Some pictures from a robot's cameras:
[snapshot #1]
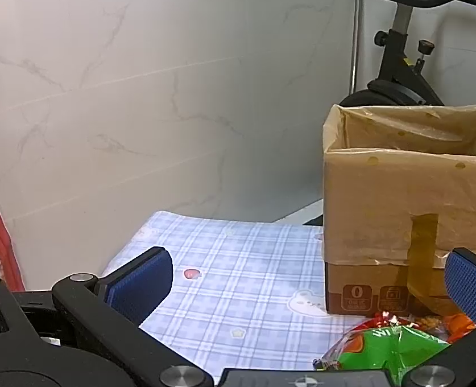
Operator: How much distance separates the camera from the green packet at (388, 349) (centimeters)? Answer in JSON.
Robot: {"answer_cm": 33}
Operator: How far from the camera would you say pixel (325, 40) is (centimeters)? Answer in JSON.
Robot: {"answer_cm": 162}
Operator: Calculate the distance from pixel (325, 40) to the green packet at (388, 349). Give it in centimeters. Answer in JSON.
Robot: {"answer_cm": 152}
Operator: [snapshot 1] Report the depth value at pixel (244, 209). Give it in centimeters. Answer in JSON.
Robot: {"answer_cm": 159}
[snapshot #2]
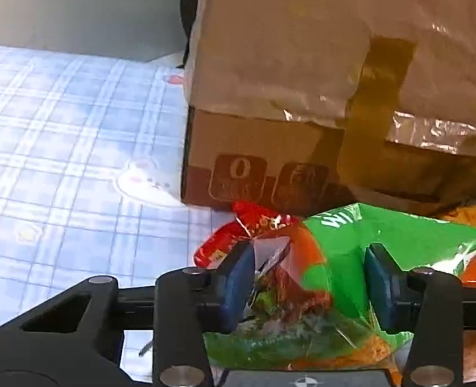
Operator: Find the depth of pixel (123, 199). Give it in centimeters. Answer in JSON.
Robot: {"answer_cm": 30}
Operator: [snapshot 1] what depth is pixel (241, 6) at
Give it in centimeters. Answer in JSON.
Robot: {"answer_cm": 134}
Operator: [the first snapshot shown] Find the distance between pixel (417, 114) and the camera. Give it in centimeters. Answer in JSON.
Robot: {"answer_cm": 53}
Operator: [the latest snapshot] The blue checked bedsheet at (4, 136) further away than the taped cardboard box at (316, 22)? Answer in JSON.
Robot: {"answer": true}
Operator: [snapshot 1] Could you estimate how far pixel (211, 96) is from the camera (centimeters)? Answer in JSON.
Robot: {"answer_cm": 137}
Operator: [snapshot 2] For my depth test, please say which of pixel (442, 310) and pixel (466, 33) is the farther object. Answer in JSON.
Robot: {"answer": "pixel (466, 33)"}
